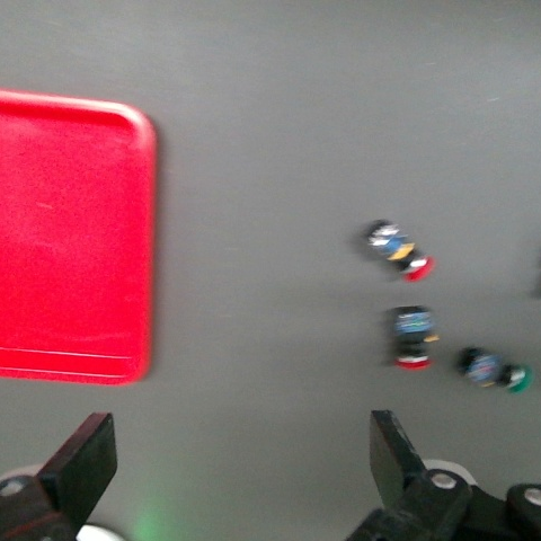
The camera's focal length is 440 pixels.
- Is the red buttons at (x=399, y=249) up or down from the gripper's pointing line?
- up
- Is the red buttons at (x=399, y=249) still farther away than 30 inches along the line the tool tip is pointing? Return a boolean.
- false
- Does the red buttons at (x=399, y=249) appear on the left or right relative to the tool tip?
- right
